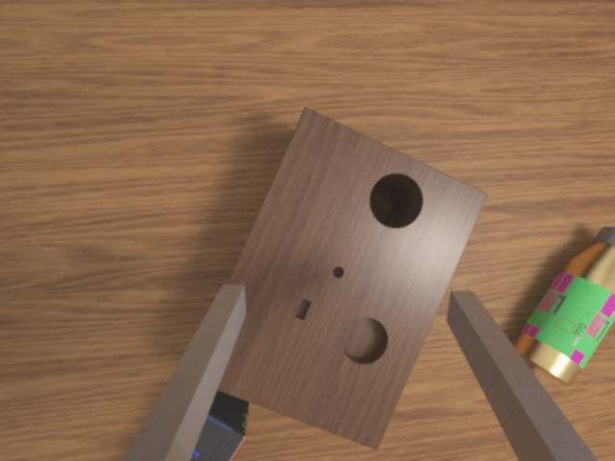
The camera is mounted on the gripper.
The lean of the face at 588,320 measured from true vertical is 73°.
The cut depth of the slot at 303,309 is 0.6 cm.
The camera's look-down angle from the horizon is 84°.
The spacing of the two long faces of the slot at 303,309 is 0.6 cm.
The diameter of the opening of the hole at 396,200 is 3.4 cm.
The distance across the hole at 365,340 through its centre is 2.9 cm.
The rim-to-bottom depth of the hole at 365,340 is 1.2 cm.
